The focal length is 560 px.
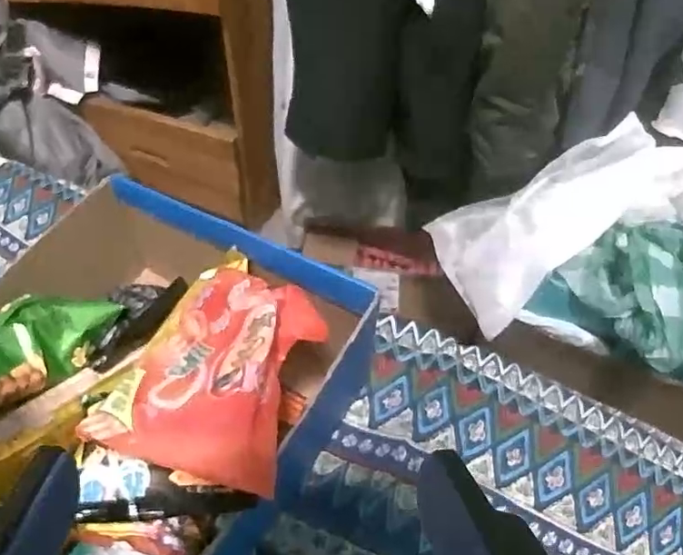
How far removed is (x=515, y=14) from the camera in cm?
41.6

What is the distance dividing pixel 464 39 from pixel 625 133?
17.3 cm

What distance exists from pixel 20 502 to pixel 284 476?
0.738 ft

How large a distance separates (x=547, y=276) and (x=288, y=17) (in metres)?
0.369

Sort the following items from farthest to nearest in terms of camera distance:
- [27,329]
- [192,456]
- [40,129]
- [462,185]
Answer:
[40,129]
[462,185]
[27,329]
[192,456]

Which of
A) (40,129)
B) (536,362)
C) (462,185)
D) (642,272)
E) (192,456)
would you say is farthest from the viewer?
(40,129)

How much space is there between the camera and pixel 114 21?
948mm

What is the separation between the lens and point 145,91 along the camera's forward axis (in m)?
0.989

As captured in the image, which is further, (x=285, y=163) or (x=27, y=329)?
(x=285, y=163)

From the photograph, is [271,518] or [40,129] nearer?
[271,518]

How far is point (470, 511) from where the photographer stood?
9.3 cm

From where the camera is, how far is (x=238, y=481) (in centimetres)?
21.6

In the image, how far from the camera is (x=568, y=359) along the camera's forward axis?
0.506m

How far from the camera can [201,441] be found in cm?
22.8

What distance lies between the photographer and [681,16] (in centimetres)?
37.2

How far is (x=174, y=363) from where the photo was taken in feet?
0.879

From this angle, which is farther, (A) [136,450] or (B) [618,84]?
(B) [618,84]

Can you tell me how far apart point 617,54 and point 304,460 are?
1.378 feet

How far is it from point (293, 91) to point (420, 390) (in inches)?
14.35

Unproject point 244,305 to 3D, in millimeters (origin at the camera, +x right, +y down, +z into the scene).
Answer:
(-55, 16, 316)

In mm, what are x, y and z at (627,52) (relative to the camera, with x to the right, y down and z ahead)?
(260, -199, 424)

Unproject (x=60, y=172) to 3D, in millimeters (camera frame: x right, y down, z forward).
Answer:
(-463, -184, 843)

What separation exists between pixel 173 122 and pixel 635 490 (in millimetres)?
806
